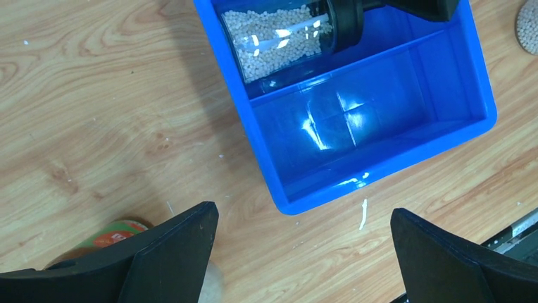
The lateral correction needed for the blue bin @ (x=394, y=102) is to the right.
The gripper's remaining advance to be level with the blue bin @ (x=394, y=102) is eighteen centimetres.
